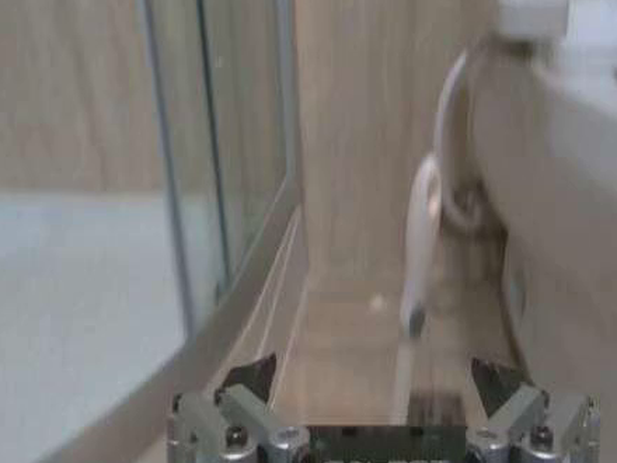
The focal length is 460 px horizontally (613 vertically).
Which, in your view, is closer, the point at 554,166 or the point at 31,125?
the point at 554,166

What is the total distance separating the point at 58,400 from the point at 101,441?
0.290 feet

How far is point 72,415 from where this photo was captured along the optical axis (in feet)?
1.43

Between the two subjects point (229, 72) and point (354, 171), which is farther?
point (354, 171)

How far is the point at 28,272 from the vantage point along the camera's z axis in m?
0.75

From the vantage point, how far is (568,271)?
0.49 metres

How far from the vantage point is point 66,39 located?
0.95 metres

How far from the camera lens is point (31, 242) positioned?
839mm

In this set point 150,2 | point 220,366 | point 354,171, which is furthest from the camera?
point 354,171

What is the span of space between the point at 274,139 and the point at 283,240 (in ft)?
0.51

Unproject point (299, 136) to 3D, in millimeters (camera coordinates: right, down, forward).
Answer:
(-18, -141, 914)

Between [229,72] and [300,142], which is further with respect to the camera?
[300,142]

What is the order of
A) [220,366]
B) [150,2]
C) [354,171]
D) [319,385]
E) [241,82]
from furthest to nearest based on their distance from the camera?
[354,171]
[241,82]
[319,385]
[220,366]
[150,2]

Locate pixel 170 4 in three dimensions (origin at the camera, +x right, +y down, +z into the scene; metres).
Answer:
(-0.136, -0.169, 0.469)

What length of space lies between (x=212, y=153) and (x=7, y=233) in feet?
1.75

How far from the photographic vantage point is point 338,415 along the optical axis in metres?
0.60

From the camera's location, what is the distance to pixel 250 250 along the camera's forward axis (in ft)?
2.10

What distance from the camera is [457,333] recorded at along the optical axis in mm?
708

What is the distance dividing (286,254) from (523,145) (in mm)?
405

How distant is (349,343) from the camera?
0.70m

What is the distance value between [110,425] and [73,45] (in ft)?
2.40

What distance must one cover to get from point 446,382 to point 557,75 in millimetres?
336

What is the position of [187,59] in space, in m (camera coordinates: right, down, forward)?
(-0.126, -0.135, 0.493)
